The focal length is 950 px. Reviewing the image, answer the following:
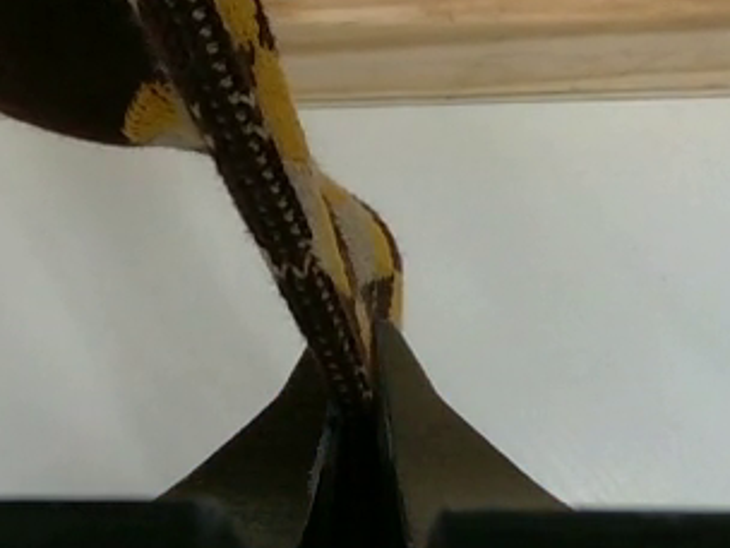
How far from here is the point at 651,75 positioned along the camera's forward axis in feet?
1.235

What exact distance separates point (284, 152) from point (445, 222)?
272 millimetres

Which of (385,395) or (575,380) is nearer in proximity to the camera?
(385,395)

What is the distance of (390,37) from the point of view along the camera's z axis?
0.342 metres

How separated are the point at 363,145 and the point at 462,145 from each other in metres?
0.039

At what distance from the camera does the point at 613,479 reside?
12.65 inches

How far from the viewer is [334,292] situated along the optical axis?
103mm

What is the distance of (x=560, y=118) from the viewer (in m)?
0.384

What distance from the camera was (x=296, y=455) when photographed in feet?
0.308

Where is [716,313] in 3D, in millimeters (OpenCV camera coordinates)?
(131, 15, 350)

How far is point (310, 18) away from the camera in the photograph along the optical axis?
1.103 feet

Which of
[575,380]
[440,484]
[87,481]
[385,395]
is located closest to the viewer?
[440,484]

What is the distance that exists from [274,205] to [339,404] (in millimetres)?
28

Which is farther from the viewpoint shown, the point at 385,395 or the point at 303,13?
the point at 303,13

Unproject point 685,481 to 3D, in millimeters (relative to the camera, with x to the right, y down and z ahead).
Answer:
(109, 71, 322)

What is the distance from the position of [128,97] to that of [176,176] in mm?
248

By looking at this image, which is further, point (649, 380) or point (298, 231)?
point (649, 380)

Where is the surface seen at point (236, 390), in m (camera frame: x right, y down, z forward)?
(-0.044, 0.040, 0.328)

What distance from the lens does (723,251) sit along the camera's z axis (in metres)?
0.362

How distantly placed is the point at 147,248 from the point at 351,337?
0.832 ft

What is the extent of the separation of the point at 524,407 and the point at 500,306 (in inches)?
1.52

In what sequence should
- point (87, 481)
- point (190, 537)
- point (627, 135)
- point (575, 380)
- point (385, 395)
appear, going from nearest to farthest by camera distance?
point (190, 537), point (385, 395), point (87, 481), point (575, 380), point (627, 135)

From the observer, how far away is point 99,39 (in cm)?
11.5
